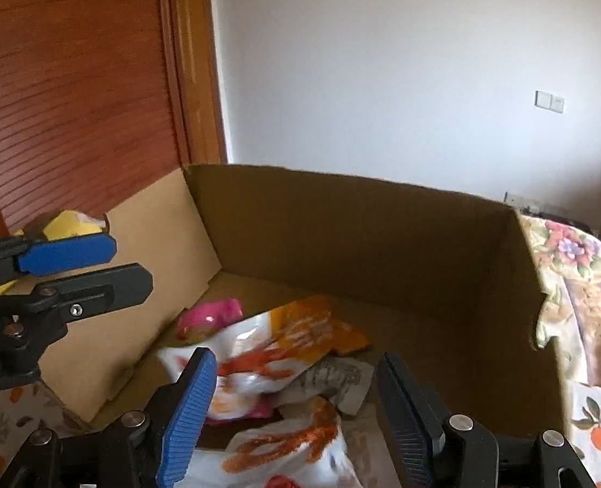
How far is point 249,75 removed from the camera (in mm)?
1862

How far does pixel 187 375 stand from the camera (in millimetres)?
93

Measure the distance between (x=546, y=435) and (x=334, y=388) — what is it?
0.556ft

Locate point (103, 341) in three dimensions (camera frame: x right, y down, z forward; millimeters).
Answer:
(-158, 75, 225)

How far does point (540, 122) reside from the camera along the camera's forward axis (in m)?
1.317

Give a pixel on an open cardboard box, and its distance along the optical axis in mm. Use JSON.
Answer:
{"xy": [359, 245], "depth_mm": 280}

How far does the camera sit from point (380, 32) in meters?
1.451

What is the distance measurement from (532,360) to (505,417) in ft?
0.111

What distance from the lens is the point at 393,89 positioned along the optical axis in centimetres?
159.4

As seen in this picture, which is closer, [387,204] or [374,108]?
[387,204]

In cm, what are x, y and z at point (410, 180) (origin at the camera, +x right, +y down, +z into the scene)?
(62.8, -36.8, 181.5)

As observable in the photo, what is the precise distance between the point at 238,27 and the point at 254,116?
1.981ft

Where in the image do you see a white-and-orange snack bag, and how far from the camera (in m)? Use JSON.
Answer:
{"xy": [284, 342], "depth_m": 0.238}

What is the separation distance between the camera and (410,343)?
262 millimetres

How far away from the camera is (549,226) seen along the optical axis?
2.890 feet

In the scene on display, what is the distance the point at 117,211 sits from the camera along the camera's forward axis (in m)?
0.241

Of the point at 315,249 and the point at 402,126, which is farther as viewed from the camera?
the point at 402,126

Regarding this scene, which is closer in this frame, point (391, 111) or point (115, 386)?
point (115, 386)

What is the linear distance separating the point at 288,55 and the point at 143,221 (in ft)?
5.908
